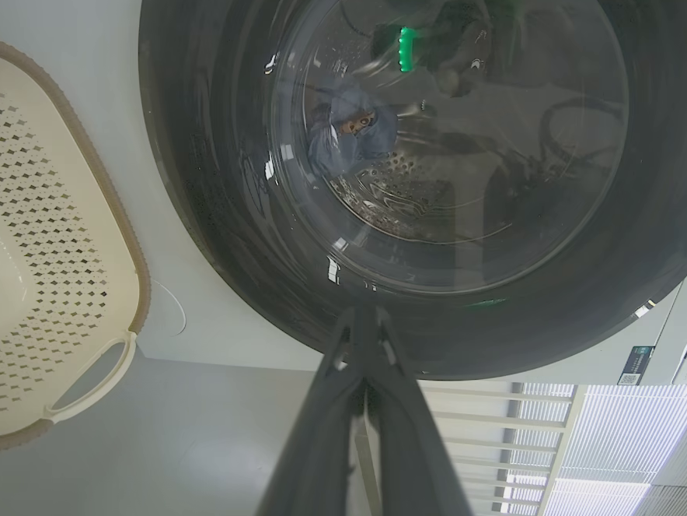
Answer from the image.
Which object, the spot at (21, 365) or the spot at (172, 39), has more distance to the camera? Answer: The spot at (21, 365)
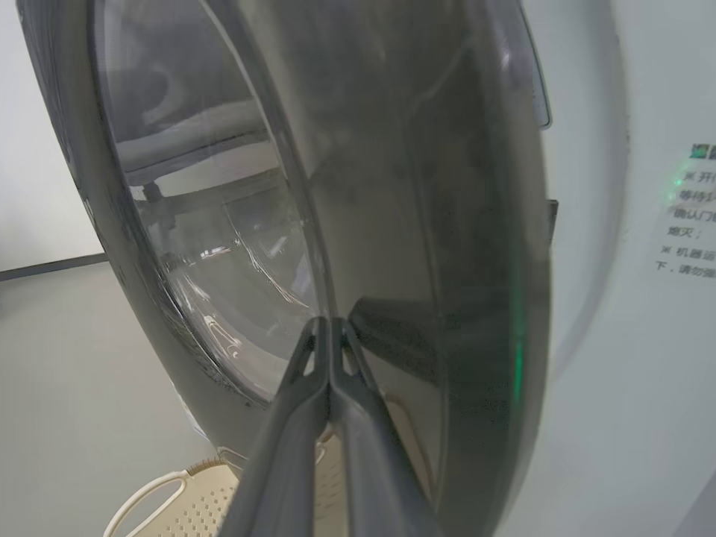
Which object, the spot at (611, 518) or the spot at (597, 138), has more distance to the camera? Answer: The spot at (611, 518)
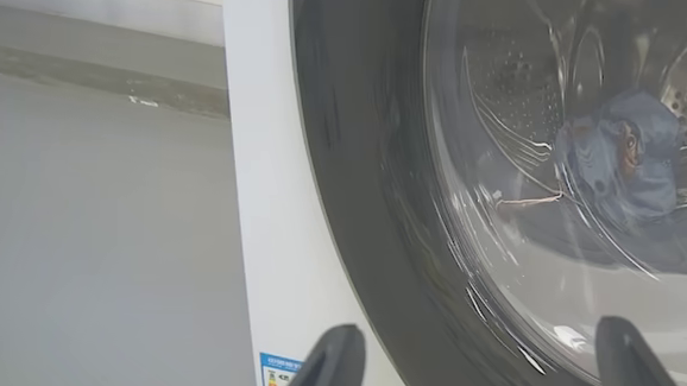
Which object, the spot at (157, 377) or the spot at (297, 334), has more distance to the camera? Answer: The spot at (157, 377)
